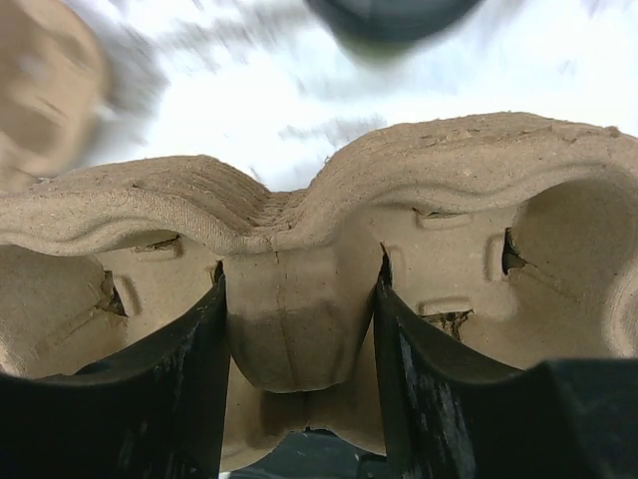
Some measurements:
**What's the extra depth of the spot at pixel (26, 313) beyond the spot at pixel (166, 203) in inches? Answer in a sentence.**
The camera's distance to the spot at pixel (26, 313) is greater than its distance to the spot at pixel (166, 203) by 1.2 in.

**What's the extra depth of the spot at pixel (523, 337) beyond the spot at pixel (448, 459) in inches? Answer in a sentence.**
The camera's distance to the spot at pixel (523, 337) is greater than its distance to the spot at pixel (448, 459) by 3.5 in.

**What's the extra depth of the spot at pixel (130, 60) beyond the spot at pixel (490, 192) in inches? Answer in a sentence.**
The camera's distance to the spot at pixel (130, 60) is greater than its distance to the spot at pixel (490, 192) by 6.4 in.

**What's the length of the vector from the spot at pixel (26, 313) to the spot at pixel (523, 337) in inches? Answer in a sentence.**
distance from the spot at pixel (26, 313) to the spot at pixel (523, 337) is roughly 7.4 in

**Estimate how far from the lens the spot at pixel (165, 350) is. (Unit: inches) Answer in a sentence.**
From the viewpoint of this photo, the spot at pixel (165, 350) is 3.3 in away.

